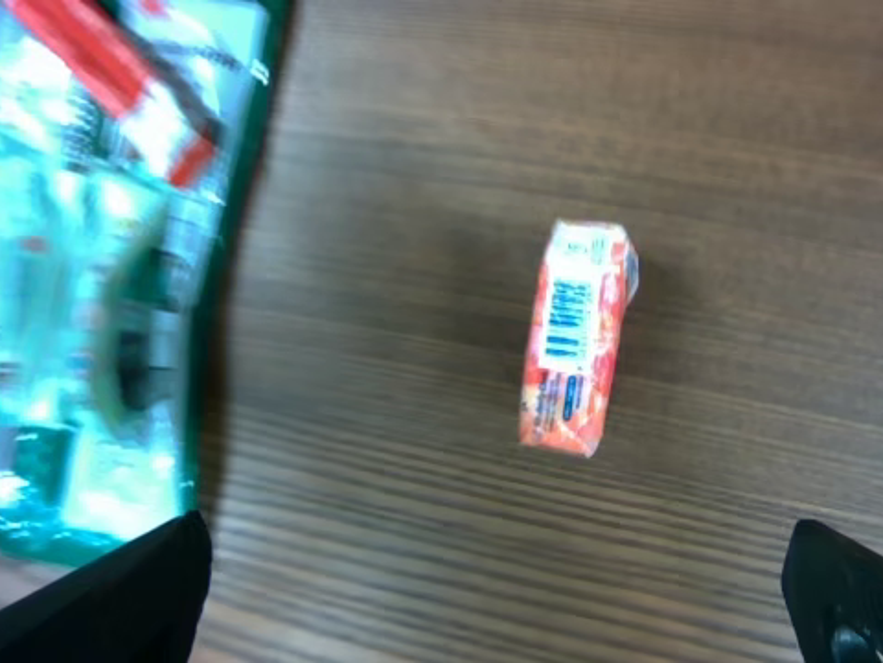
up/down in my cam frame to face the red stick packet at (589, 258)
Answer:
up
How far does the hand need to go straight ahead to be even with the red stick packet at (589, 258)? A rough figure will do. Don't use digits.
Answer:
ten centimetres
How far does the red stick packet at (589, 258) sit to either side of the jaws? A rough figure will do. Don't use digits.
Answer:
three centimetres to the right
